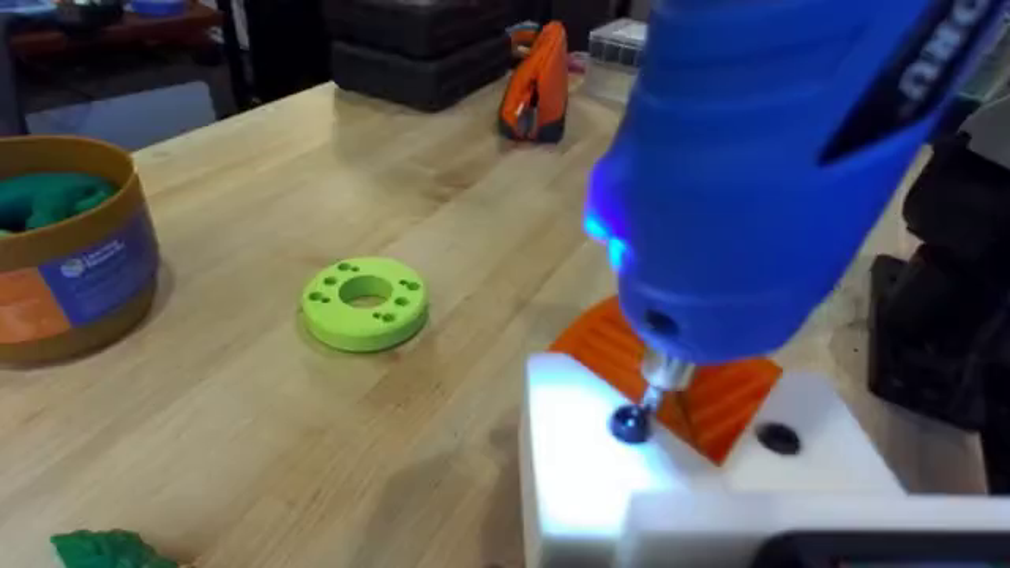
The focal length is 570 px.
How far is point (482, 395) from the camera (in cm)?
37.3
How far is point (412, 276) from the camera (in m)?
0.432
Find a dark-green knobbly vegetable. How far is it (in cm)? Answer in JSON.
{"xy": [120, 545], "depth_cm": 25.5}
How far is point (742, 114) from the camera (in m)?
0.086
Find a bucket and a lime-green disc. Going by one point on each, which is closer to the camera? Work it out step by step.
Bucket: at (79, 265), depth ≈ 33.4 cm
Lime-green disc: at (366, 294), depth ≈ 43.6 cm
Depths: 33.4 < 43.6
Closer to the camera: bucket
